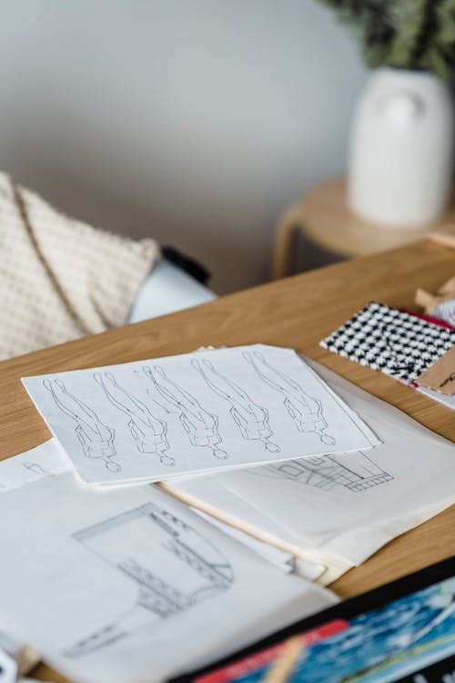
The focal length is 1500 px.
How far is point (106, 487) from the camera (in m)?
1.282
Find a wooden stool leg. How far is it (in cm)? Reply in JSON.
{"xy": [284, 242], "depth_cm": 264.6}
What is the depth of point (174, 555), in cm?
120.5
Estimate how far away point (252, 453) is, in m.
1.340
